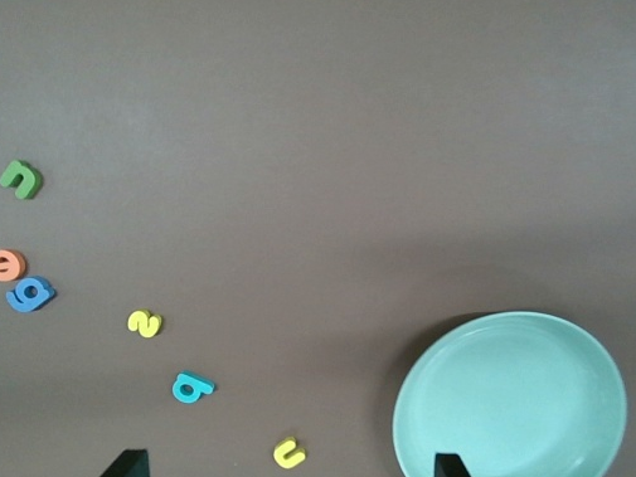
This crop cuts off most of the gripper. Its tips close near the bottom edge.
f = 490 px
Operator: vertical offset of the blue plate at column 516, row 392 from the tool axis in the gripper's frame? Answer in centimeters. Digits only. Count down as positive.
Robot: 6.3
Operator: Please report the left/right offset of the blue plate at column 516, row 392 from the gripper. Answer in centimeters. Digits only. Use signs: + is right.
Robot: 17.9
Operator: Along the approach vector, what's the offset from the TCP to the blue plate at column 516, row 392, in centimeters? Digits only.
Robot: 25.4
